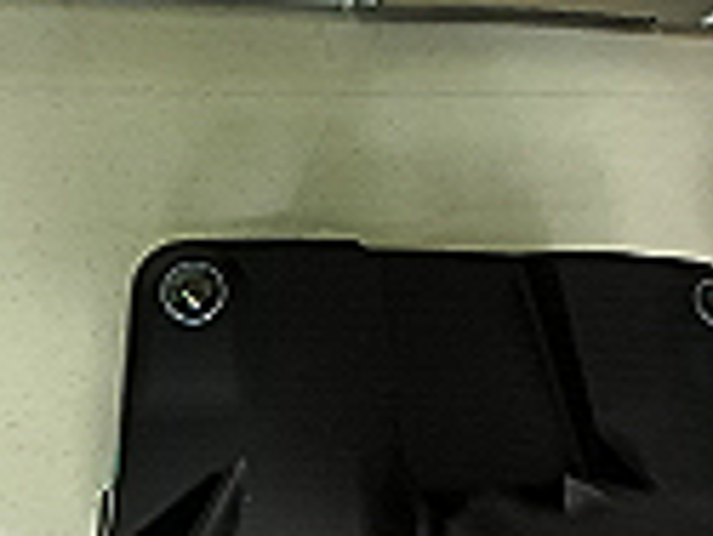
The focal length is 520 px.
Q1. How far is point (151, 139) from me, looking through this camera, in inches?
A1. 29.5 inches

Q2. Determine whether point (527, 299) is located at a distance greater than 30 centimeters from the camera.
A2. Yes

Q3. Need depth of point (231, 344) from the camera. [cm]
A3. 43.2 centimeters

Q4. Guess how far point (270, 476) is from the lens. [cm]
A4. 40.5 centimeters

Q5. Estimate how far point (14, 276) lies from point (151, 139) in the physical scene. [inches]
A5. 10.6 inches

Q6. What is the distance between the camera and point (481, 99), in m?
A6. 0.936 meters

